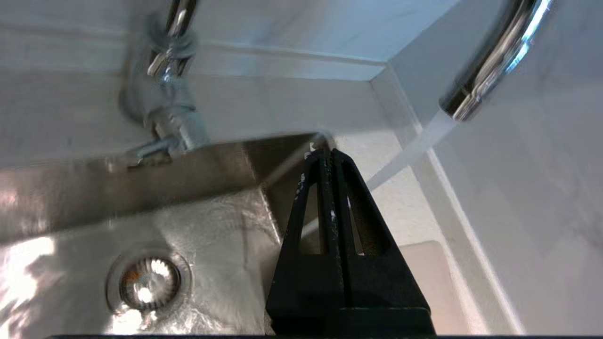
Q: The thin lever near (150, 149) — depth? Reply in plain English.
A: Looks like 25.6 cm.
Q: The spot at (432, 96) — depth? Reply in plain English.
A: Looks like 50.2 cm.
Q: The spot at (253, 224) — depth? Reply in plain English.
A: Looks like 57.0 cm.
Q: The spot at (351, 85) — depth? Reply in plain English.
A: Looks like 54.3 cm.
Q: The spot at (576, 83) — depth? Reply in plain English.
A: Looks like 38.2 cm.
